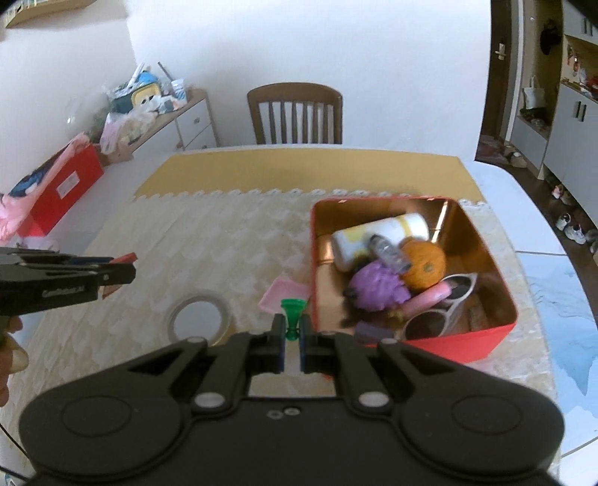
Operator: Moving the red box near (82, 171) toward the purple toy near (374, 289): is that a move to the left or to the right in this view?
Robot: right
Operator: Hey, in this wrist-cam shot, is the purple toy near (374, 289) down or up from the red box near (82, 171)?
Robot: down
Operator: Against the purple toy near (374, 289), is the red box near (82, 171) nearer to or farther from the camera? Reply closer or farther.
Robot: farther
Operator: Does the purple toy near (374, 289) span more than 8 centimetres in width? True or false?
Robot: false
